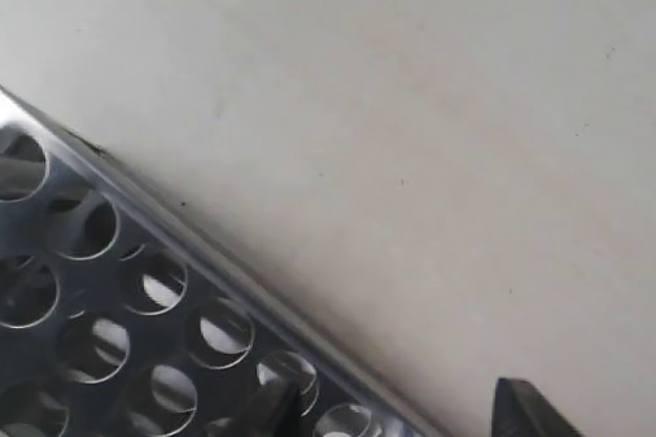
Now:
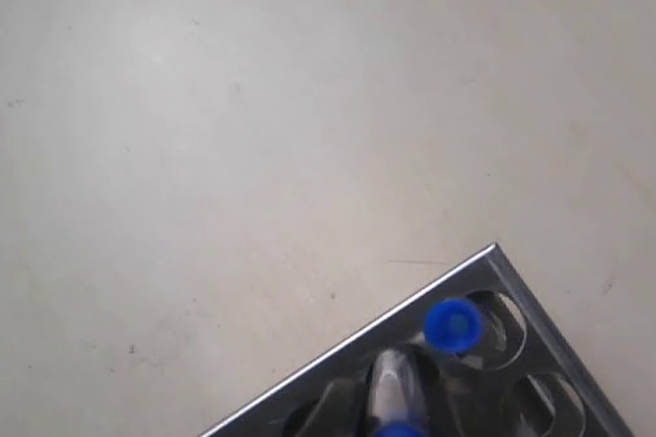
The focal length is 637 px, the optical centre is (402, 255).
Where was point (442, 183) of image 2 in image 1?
[34, 48]
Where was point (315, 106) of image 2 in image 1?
out of view
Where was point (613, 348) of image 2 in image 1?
[236, 163]
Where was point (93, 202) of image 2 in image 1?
out of view
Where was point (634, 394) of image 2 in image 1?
[263, 197]
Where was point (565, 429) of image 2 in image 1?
[109, 228]
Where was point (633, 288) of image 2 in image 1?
[241, 106]
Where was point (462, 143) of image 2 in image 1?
[43, 4]
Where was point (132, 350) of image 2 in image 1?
out of view
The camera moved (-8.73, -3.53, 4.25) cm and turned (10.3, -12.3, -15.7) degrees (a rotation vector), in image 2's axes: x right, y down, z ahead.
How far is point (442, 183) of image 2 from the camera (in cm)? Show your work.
Same point in image 1: (34, 48)
Lens distortion: small
Corrected for the turn = (34, 48) rotated by (-10.3, 12.3, 15.7) degrees = (254, 118)
Shift in x = 254 − 442 = -188 px
Pixels from centre = 254 − 402 = -148 px
Depth = (focal length × move right − pixels from centre × move ahead) ÷ shift = (637 × (-8.73) − (-148) × 4.25) ÷ (-188) = (-5561.01 − (-629)) ÷ (-188) = -4932.01 ÷ (-188) = 26.2 cm
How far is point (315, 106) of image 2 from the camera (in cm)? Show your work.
Same point in image 1: out of view, so can't triangulate
Estimated depth ≈ 27.8 cm
